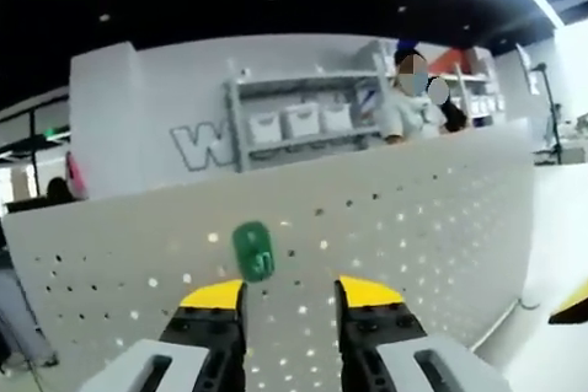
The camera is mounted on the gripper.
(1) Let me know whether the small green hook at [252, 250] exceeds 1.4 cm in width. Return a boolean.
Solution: True
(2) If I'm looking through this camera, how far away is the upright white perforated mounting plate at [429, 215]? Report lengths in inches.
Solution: ~8.8 in.
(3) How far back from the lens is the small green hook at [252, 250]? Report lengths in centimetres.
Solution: ~17.3 cm.
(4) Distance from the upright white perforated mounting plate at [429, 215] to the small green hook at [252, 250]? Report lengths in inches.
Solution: ~6.7 in.
